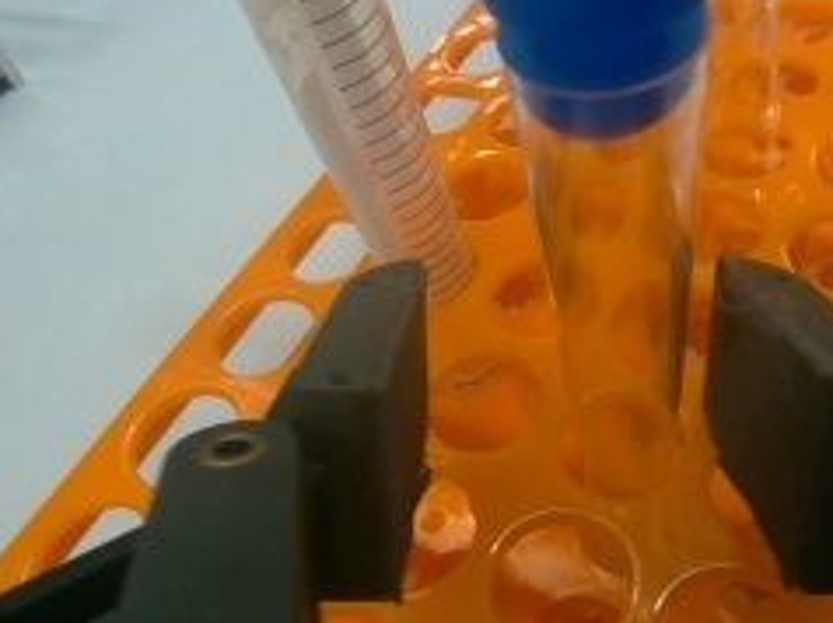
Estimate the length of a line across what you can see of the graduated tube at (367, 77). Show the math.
True size ≈ 1.6 cm
Endpoints: (299, 114), (405, 58)
Size in the image = sqrt((405 - 299)^2 + (114 - 58)^2) = 120 px
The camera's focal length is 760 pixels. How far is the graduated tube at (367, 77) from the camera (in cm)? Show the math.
Distance from the camera = focal length * true size / size in the image = 760 * 1.6 / 120 = 10.1 cm
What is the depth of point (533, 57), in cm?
4.6
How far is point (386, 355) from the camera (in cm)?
7.5
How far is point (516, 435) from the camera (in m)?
0.113
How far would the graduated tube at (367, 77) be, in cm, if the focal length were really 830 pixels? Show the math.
Distance from the camera = focal length * true size / size in the image = 830 * 1.6 / 120 = 11.1 cm
